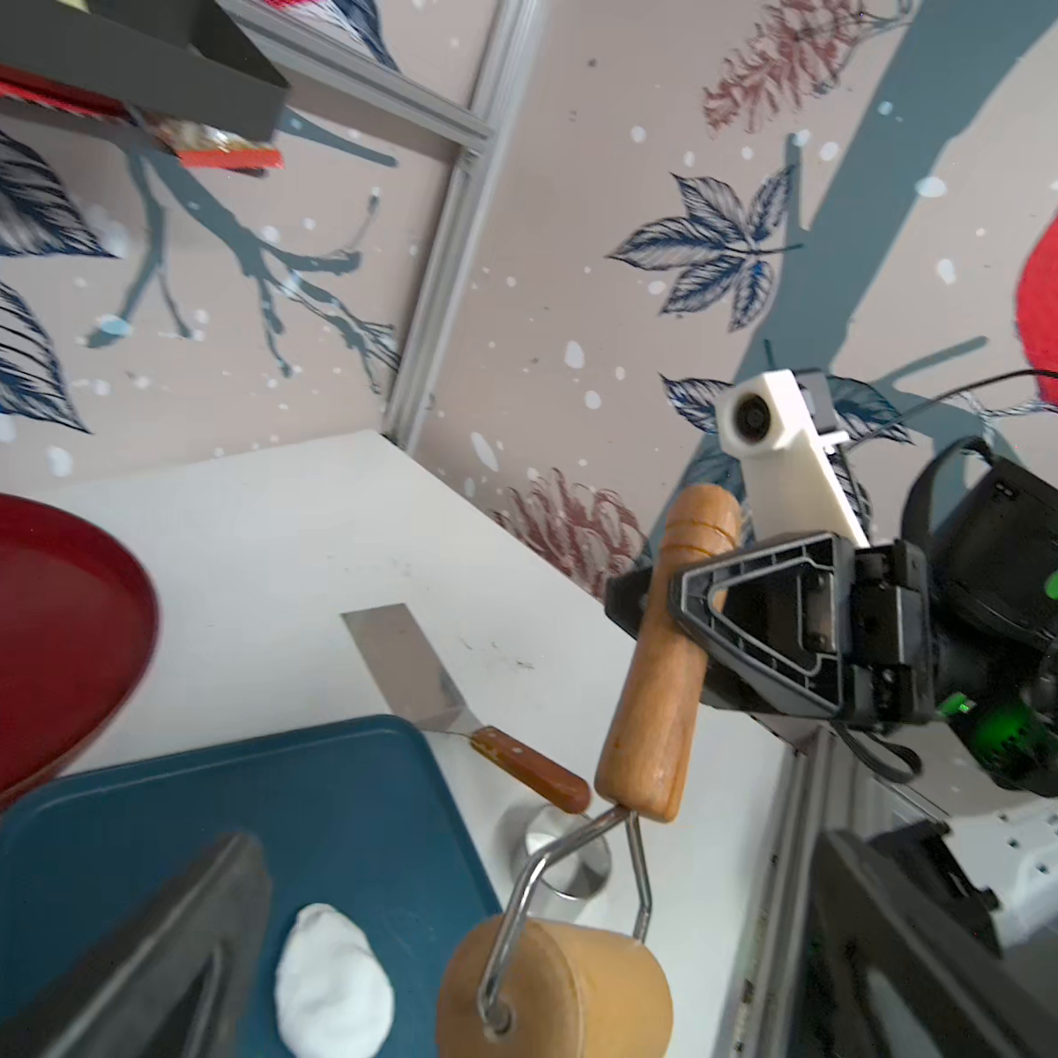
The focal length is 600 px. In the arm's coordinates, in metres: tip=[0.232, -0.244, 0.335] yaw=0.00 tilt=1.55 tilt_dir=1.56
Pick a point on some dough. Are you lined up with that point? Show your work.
Dough: pixel (332, 982)
Where the gripper would land if it went straight down: below the picture
Error right in the picture ≈ -0.009 m
Error up in the picture ≈ 0.118 m
Picture right, in the arm's axes = (cos(yaw), sin(yaw)) = (cos(0.00), sin(0.00)) = (1.000, 0.000)
Picture up, in the arm's axes = (-sin(yaw), cos(yaw)) = (0.000, 1.000)
Move = error right × picture right + error up × picture up = -0.009 × (1.000, 0.000) + 0.118 × (0.000, 1.000) = (-0.009, 0.118) m
New position = tip + move = (0.232, -0.244) + (-0.009, 0.118) = (0.223, -0.126) m
Distance to move = √((-0.009)² + 0.118²) = 0.118 m
Lined up (within 0.02 m)? 0.118 ≥ 0.02, so no
